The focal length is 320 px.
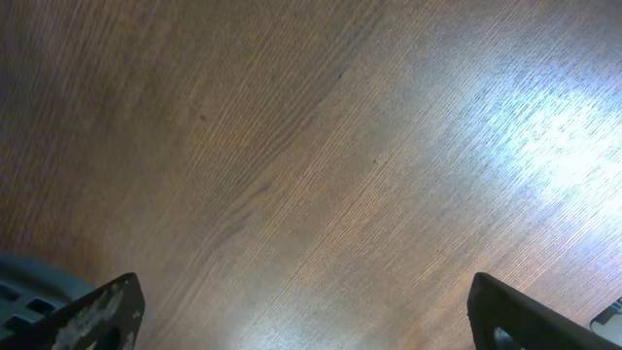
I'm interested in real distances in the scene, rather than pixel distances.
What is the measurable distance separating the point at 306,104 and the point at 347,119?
0.122 ft

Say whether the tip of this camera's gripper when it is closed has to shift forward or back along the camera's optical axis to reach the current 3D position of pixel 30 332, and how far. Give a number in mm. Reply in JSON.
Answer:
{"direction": "back", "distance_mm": 33}

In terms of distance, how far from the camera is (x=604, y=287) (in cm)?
33.0

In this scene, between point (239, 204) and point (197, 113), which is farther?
point (239, 204)

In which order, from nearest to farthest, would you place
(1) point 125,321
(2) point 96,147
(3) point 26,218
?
1. (1) point 125,321
2. (2) point 96,147
3. (3) point 26,218

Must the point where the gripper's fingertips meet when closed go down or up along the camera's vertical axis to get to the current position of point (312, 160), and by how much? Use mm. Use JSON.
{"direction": "up", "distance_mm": 47}

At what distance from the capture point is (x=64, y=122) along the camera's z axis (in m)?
0.27

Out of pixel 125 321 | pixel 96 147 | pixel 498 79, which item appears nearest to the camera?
pixel 125 321

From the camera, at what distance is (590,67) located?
0.26 m

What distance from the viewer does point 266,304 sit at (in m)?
0.34

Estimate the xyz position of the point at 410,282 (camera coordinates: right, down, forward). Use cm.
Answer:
(10.7, 11.3, 32.9)

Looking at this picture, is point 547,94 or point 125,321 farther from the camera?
point 547,94

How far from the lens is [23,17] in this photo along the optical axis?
9.69 inches

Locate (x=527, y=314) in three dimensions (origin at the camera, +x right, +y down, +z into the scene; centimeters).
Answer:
(4.9, 3.2, 7.0)

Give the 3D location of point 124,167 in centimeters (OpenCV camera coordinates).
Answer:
(-16.8, -0.6, 28.8)

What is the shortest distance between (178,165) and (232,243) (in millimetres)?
92

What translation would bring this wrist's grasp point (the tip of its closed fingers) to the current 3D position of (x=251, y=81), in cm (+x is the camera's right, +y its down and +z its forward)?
(-4.7, -11.2, 16.6)

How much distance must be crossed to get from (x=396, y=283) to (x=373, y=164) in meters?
0.14

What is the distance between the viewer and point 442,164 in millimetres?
284

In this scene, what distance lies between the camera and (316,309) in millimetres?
342

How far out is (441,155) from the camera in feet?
0.92

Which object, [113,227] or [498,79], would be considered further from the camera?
[113,227]

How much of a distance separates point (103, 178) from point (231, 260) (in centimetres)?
14.4

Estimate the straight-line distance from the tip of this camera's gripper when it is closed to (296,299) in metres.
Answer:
0.26

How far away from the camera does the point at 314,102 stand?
26.6 centimetres

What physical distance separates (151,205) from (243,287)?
125 millimetres

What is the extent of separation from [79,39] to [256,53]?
143 millimetres
